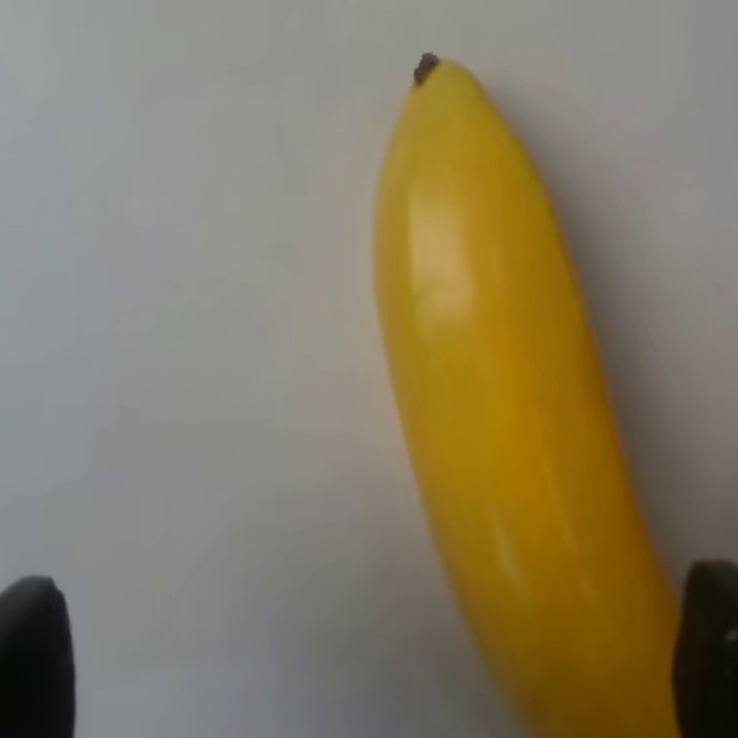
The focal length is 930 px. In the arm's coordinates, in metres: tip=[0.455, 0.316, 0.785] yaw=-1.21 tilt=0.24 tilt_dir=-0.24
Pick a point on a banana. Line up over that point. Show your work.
Banana: pixel (558, 580)
Going straight down, the gripper lands at: (320, 465)
Error right in the image ~ 0.034 m
Error up in the image ~ -0.009 m
Image right, in the arm's axes = (cos(yaw), sin(yaw)) = (cos(-1.21), sin(-1.21)) = (0.353, -0.936)
Image up, in the arm's axes = (-sin(yaw), cos(yaw)) = (0.936, 0.353)
Move = error right * image right + error up * image up = 0.034 * (0.353, -0.936) + (-0.009) * (0.936, 0.353) = (0.004, -0.035) m
New position = tip + move = (0.455, 0.316) + (0.004, -0.035) = (0.459, 0.281) m
Distance to move = sqrt(0.004**2 + (-0.035)**2) = 0.035 m
Lined up to begin with (within 0.02 m)? 0.035 >= 0.02, so no
